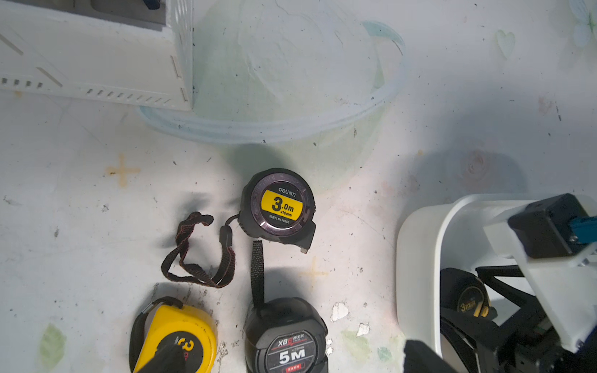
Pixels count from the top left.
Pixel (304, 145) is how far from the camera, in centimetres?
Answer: 24.0 centimetres
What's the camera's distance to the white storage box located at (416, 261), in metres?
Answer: 0.220 metres
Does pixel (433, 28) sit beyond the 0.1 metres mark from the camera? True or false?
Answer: true
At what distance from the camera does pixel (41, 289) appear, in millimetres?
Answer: 169 millimetres
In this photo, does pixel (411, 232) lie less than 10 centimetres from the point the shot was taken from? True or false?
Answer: false
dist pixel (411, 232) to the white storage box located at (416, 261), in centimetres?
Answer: 2.8 centimetres
